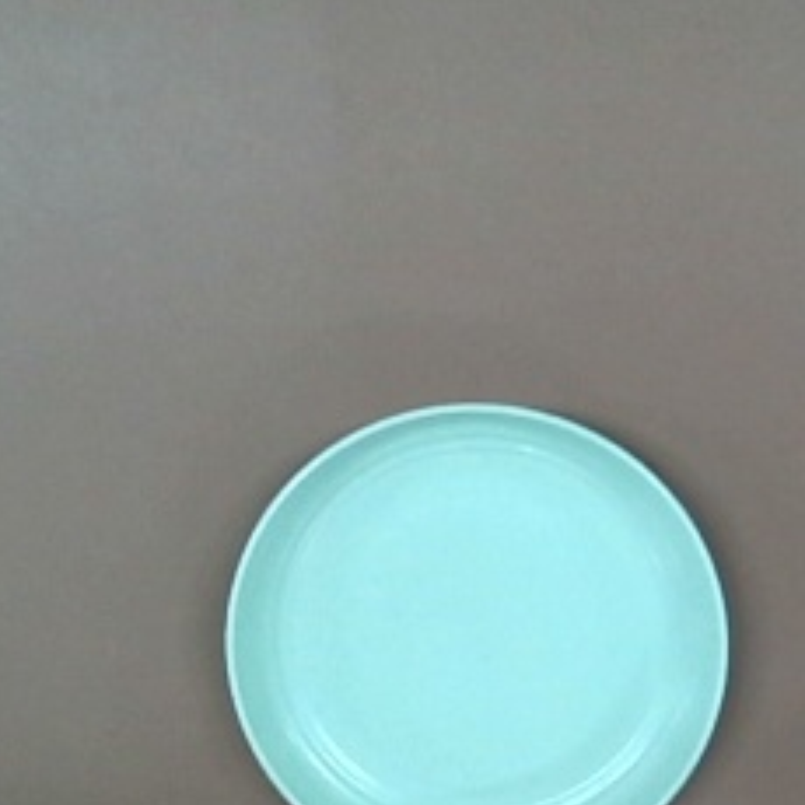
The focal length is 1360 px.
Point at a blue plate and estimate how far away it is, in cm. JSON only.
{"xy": [474, 596], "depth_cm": 55.3}
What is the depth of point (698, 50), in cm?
51.3
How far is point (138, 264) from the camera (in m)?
0.529
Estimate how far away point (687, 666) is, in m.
0.549
